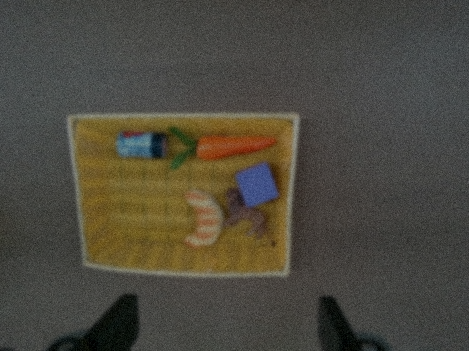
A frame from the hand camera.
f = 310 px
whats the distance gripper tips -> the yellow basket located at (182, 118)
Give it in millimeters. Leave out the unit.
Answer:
394
